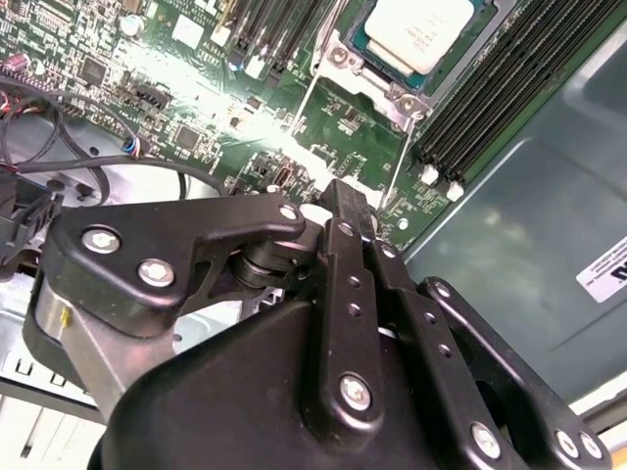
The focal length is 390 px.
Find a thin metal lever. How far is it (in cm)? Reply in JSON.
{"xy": [311, 92], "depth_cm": 21.6}
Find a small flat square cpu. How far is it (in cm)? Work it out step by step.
Pixel: (420, 28)
Edge pixels: (369, 38), (458, 38)
Size in the image = 458 - 369 = 89 px
Actual size ≈ 4.5 cm
Distance from the camera = focal length × actual size / size in the image = 390 × 4.5 / 89 = 19.7 cm
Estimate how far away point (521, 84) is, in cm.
21.2
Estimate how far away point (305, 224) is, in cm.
12.4
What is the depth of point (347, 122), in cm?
22.6
